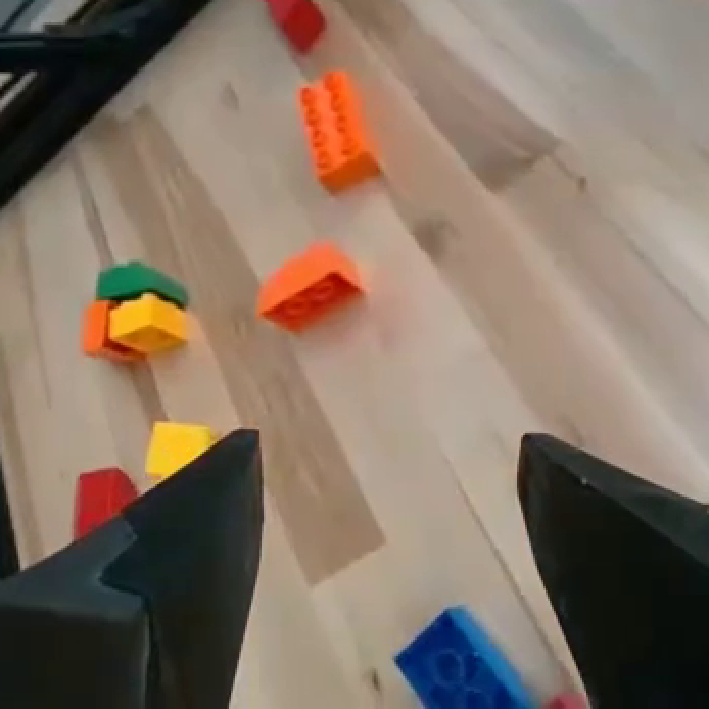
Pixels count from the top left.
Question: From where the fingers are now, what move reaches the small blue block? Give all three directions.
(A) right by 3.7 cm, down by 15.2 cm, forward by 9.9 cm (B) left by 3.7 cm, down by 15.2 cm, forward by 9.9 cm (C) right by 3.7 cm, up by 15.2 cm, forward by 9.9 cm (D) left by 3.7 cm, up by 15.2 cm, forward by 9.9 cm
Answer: A

